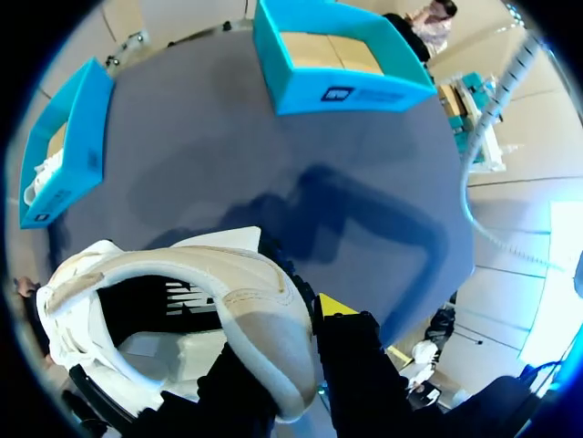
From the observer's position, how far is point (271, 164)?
336 millimetres

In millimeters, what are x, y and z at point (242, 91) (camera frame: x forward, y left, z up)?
(311, 127, 272)

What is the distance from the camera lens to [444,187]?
0.487 m

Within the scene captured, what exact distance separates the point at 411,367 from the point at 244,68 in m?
2.668

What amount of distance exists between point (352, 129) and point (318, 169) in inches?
5.27

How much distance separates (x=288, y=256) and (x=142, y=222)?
0.294 metres

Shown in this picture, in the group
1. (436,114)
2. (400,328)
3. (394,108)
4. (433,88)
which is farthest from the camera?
(436,114)

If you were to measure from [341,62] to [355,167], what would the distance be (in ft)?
1.013

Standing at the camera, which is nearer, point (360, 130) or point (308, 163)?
point (308, 163)

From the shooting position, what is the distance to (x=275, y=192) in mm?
340

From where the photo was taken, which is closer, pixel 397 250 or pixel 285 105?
pixel 285 105

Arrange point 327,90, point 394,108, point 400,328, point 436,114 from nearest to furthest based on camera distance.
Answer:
point 327,90
point 394,108
point 400,328
point 436,114

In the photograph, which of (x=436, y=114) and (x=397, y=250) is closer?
(x=397, y=250)

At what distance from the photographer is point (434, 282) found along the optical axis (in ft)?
1.590

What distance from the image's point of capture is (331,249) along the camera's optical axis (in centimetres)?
37.4

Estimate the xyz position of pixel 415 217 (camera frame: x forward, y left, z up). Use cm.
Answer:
(44.3, -29.2, 1.7)

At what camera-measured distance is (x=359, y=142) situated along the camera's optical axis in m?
0.388

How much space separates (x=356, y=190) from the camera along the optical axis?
387 millimetres

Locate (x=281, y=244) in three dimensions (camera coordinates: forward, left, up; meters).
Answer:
(0.345, 0.042, -0.036)

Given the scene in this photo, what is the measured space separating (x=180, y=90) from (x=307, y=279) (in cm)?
48.3

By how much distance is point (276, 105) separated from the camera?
12.18 inches

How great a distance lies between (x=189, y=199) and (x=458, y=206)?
78.3 cm

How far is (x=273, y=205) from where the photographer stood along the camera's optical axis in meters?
0.339
